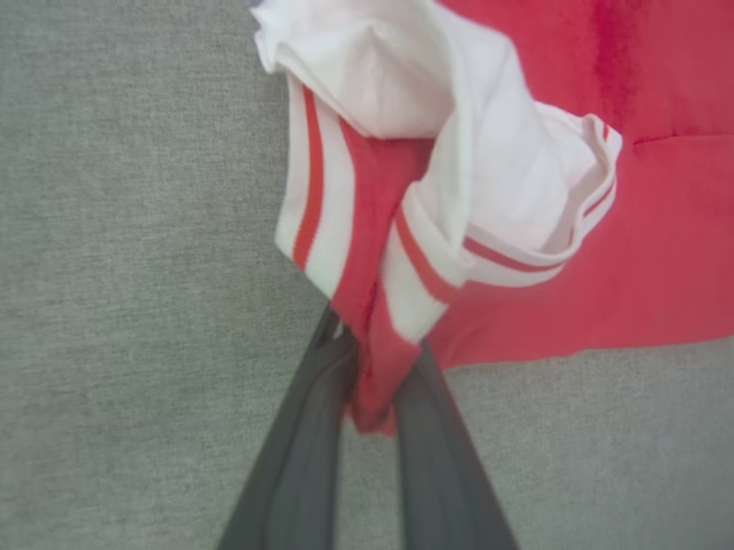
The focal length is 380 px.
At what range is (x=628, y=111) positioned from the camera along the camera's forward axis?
15.9cm

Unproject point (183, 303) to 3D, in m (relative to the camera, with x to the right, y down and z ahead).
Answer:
(-0.064, 0.010, 0.133)

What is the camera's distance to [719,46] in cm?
17.0

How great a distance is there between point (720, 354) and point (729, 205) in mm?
75

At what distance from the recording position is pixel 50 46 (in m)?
0.128

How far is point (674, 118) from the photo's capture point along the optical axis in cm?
16.4

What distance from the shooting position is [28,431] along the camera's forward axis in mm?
124

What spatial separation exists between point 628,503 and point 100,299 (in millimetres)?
244

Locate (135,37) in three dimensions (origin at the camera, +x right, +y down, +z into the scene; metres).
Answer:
(-0.084, -0.086, 0.132)

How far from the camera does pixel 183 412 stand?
13.3 cm

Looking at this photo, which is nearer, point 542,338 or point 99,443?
point 99,443

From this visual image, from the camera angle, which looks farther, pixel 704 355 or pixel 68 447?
pixel 704 355

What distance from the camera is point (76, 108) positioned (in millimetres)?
128

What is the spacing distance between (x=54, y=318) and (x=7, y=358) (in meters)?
0.020

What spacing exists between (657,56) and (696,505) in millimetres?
229

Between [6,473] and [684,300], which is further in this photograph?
[684,300]

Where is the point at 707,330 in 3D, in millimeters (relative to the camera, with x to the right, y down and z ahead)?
(164, 27, 169)

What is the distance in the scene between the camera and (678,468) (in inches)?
7.01

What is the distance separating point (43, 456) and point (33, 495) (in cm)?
1.4

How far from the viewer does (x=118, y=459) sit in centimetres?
12.9

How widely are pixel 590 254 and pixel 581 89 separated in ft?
0.242
